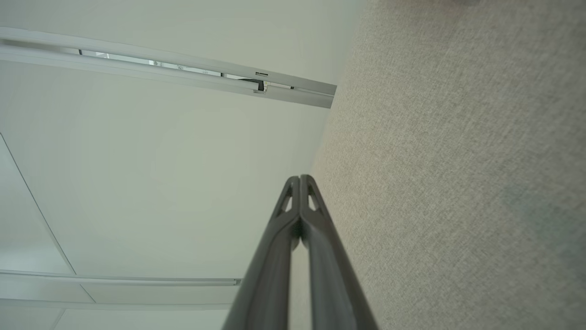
### Would you say the surface at x=482, y=285 is behind the surface at x=463, y=79, depth-wise, from the camera's view?
no

### What distance is the surface at x=442, y=16 from the camera at? (Unit: m)
Looks like 0.167m.

### How far from the camera would you say the surface at x=234, y=143 is? (Unit: m)
Roughly 0.745m.

### Which is nearer to us in this shot, the surface at x=238, y=48 or the surface at x=500, y=75?
Pretty sure it's the surface at x=500, y=75.

